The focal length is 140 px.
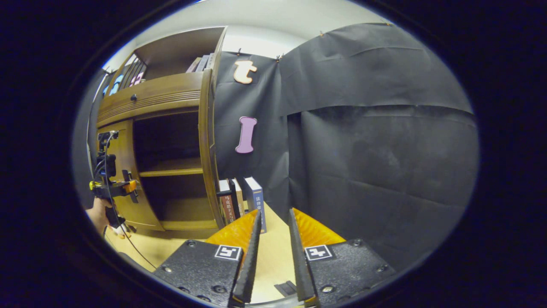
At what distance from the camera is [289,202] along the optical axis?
1312 mm

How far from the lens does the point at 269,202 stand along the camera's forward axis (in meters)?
1.29

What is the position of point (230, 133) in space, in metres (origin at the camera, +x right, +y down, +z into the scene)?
(-0.357, -0.216, 1.044)

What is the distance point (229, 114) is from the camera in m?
1.01

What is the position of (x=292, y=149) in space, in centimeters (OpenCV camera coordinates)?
(15.4, -7.8, 119.0)

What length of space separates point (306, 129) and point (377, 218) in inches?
30.03

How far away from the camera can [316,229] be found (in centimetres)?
9.7

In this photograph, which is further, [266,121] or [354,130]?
[266,121]

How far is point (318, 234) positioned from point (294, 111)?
3.415ft

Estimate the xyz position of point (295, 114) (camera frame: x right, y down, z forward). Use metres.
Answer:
(0.171, -0.389, 1.057)

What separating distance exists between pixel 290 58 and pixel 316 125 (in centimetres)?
78.7

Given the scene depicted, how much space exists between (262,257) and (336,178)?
0.59 m

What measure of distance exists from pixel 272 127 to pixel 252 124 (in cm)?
19.2

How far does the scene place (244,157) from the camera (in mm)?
1147

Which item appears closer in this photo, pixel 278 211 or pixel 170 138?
pixel 170 138

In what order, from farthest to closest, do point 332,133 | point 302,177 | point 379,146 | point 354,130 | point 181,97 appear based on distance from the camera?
point 302,177 → point 332,133 → point 354,130 → point 379,146 → point 181,97

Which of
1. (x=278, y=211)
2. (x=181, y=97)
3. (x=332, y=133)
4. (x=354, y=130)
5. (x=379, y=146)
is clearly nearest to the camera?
(x=181, y=97)

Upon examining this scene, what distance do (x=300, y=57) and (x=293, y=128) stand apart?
0.71 meters

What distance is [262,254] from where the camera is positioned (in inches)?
16.33

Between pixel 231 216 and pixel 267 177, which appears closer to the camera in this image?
pixel 231 216

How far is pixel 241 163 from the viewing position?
1.15m

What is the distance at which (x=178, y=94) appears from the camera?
30.3 centimetres

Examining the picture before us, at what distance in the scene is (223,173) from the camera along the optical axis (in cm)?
108.5
